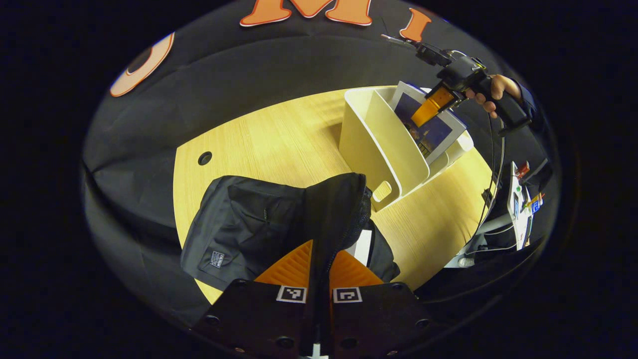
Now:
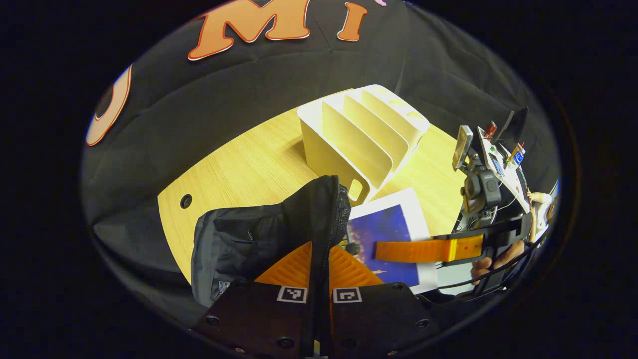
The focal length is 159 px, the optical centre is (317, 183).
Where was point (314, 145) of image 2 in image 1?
[352, 132]
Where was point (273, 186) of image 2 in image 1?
[298, 162]
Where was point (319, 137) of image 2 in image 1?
[361, 125]
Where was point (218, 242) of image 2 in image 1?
[226, 210]
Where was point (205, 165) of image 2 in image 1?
[234, 127]
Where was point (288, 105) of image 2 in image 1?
[333, 86]
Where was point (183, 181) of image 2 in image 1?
[207, 138]
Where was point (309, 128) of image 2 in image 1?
[353, 113]
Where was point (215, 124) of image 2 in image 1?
[255, 88]
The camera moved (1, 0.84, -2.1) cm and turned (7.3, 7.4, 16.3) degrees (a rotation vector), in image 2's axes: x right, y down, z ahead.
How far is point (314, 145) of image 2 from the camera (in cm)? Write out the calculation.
Match in image 1: (352, 132)
Lens distortion: too large to triangulate
Depth ≈ 35.2 cm
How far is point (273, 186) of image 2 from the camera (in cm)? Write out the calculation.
Match in image 1: (298, 162)
Lens distortion: small
Without the rotation = (298, 162) rotated by (-7.3, -7.4, -16.3) degrees = (275, 191)
Disparity in y = 191 - 186 = 5 px, too small to triangulate
Depth ≈ 43.1 cm
